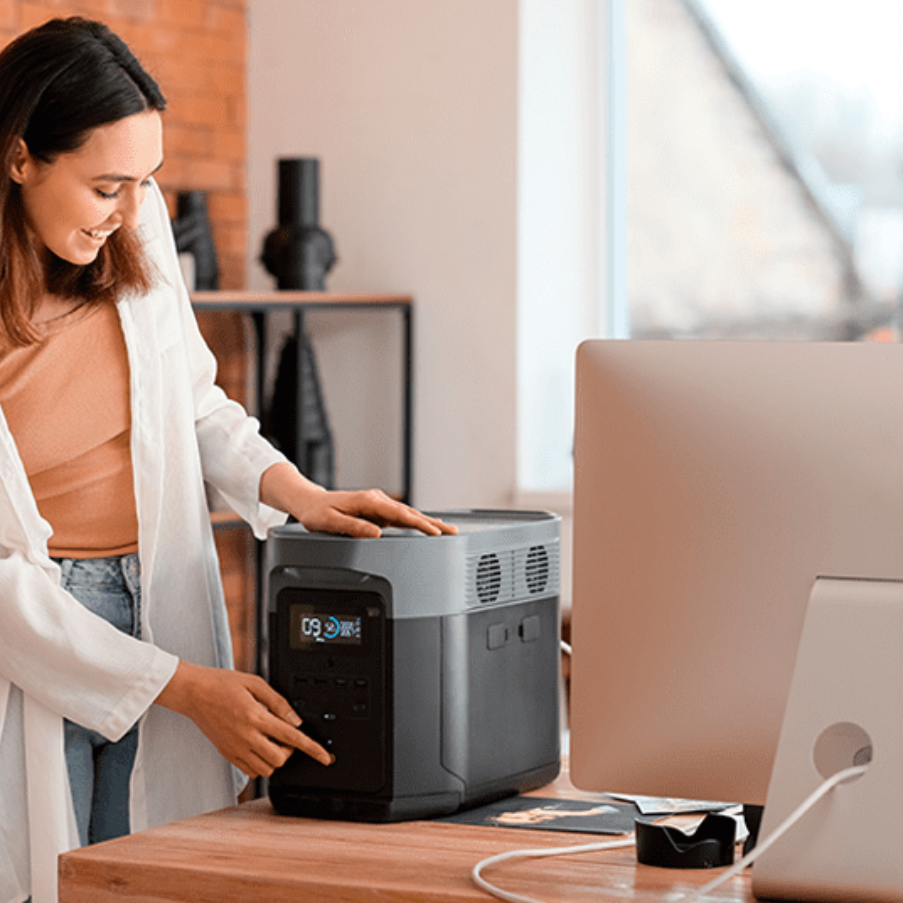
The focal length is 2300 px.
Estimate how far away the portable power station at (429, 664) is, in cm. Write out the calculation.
Edges: (431, 511), (431, 817)
Real span ≈ 27.7 cm
Span in pixels = 817 − 511 = 306 px
Depth = focal length × real span ÷ span in pixels = 2300 × 27.7 ÷ 306 = 208.2 cm
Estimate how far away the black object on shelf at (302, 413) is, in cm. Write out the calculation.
Edges: (299, 319), (334, 485)
Real span ≈ 30.6 cm
Span in pixels = √((334 − 299)² + (485 − 319)²) = 170 px
Depth = focal length × real span ÷ span in pixels = 2300 × 30.6 ÷ 170 = 414.0 cm
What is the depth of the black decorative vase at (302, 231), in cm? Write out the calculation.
Edges: (298, 156), (298, 291)
Real span ≈ 24.3 cm
Span in pixels = 291 − 156 = 135 px
Depth = focal length × real span ÷ span in pixels = 2300 × 24.3 ÷ 135 = 414.0 cm
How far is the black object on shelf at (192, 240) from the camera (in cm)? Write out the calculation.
Edges: (187, 190), (202, 291)
Real span ≈ 18.2 cm
Span in pixels = √((202 − 187)² + (291 − 190)²) = 102 px
Depth = focal length × real span ÷ span in pixels = 2300 × 18.2 ÷ 102 = 410.4 cm
